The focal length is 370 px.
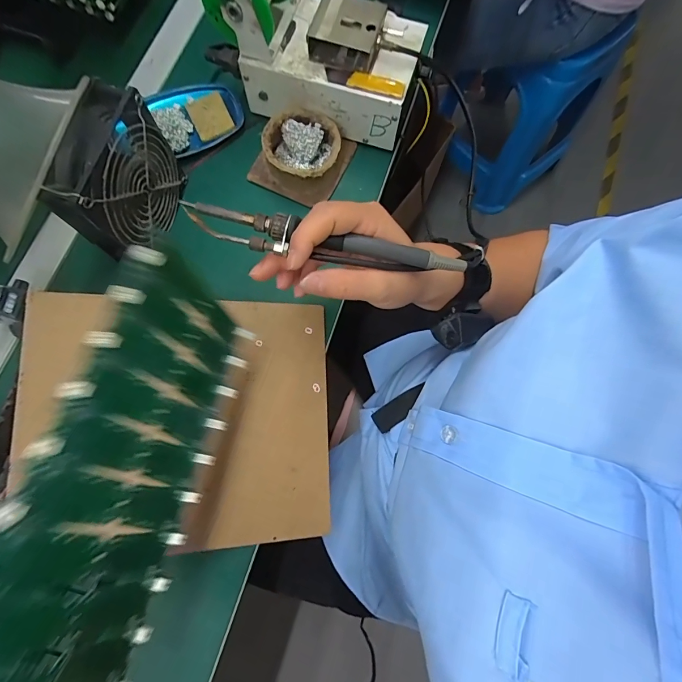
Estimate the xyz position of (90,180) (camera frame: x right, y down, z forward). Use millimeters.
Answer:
(-197, -127, 293)

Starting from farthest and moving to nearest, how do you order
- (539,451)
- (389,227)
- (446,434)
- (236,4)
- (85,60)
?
(85,60) > (236,4) > (389,227) > (446,434) > (539,451)

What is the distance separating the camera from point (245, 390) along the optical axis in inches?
13.80

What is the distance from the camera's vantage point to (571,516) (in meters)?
0.190

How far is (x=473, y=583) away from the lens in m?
0.200

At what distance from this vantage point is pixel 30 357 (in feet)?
0.994

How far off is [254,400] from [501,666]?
256 millimetres

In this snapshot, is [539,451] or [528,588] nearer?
[528,588]

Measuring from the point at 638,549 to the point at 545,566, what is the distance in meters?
0.040

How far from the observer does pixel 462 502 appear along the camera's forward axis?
21.9 centimetres

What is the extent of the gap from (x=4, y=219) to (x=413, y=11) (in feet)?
1.797

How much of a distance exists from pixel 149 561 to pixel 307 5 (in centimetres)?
53.8

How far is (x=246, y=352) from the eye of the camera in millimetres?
357

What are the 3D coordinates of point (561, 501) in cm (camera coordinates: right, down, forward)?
(11.6, 8.4, 19.5)

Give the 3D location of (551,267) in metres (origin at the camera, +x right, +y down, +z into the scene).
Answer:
(0.197, -0.069, 0.348)

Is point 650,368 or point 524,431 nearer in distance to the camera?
point 650,368

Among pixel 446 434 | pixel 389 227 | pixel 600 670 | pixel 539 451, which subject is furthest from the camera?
pixel 389 227

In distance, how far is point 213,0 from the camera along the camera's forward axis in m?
0.341

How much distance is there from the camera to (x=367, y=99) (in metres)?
0.380

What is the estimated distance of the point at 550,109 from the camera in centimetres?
98.1

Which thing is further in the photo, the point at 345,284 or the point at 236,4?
the point at 236,4

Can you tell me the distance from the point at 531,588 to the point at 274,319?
0.287 meters

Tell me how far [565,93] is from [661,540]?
113.3 cm
